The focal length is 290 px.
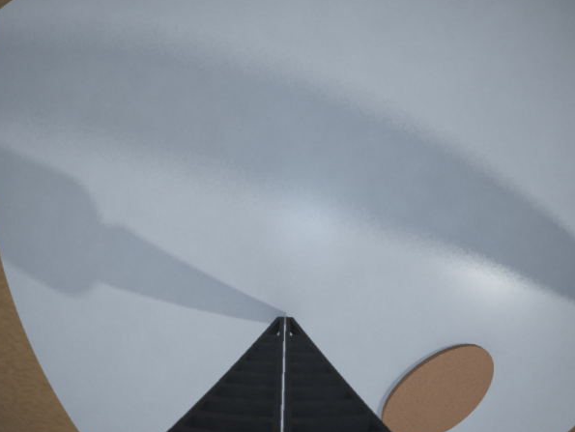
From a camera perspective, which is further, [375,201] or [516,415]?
[516,415]

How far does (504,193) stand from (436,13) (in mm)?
125

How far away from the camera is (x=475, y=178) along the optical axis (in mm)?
153

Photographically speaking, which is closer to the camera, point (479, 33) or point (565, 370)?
point (479, 33)

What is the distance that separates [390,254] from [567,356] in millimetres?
281

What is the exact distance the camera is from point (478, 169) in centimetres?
15.2

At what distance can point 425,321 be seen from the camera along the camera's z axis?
164 mm

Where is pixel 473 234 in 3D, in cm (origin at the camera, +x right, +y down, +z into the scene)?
(11.6, 1.2, 15.8)

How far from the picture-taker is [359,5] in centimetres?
13.6

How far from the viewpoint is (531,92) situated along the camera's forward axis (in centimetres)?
14.7

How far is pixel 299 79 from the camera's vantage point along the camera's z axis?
0.141 meters

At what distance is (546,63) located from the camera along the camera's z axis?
0.144m

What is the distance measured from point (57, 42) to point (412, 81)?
22.9cm

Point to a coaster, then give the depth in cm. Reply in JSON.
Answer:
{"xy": [439, 392], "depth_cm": 17.0}

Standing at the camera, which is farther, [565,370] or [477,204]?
[565,370]

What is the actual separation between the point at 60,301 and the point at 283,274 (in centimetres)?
15.4

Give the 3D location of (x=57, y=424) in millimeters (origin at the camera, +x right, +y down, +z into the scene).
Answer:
(-1254, 1163, 956)

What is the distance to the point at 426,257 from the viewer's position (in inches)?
6.21
